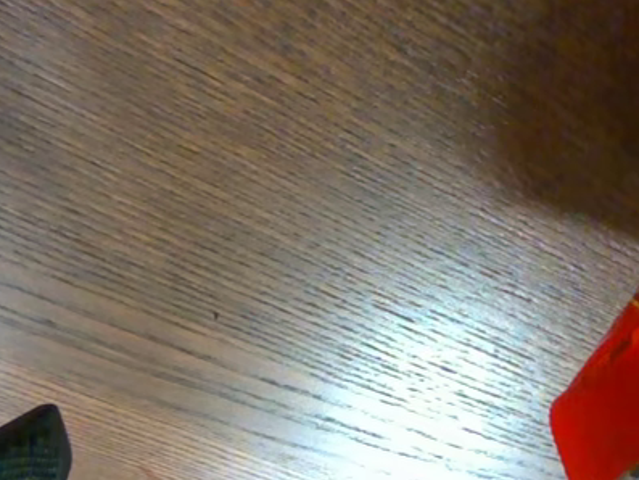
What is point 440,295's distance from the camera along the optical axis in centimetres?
12.6

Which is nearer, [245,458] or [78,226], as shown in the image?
[78,226]

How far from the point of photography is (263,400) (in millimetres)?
145

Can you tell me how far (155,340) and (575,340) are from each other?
108 mm

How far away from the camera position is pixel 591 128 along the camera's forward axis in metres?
0.11

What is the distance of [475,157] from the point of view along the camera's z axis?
109mm

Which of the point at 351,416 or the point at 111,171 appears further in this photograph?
the point at 351,416

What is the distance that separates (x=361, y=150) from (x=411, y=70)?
0.061 ft

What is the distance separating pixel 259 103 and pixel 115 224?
0.145 feet

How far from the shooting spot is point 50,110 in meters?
0.11

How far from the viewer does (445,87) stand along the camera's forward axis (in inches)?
4.04

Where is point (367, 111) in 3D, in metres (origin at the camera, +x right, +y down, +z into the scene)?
(0.010, -0.026, 0.105)

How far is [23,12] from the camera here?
9.8 centimetres

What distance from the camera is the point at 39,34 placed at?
0.328 ft

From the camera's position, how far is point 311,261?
123mm

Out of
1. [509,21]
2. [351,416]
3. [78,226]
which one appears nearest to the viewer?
[509,21]

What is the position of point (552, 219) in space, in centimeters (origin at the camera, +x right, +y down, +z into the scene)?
(5.2, -0.5, 11.6)

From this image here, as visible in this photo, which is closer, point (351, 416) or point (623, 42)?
point (623, 42)

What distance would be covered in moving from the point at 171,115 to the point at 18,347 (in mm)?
79

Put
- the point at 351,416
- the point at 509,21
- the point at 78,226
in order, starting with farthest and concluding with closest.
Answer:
the point at 351,416, the point at 78,226, the point at 509,21

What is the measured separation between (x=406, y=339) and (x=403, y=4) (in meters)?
0.08

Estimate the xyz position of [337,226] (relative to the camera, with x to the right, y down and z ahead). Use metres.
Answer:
(0.004, -0.003, 0.118)

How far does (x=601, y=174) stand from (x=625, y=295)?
34mm
